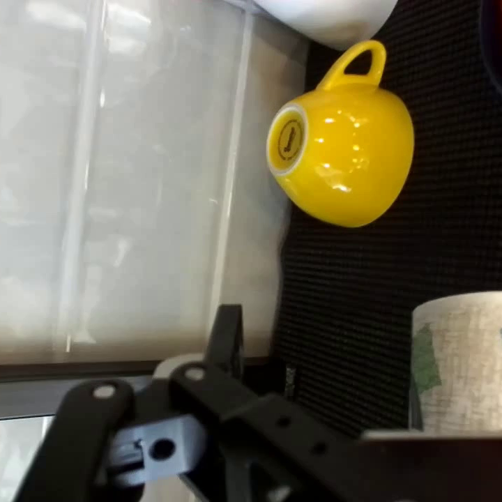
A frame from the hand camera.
(1) Locate a yellow cup with one point.
Solution: (x=353, y=153)
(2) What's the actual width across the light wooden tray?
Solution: Not in the image
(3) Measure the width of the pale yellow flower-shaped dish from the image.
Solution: Pale yellow flower-shaped dish not found
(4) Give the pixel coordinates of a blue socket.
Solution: Blue socket not visible
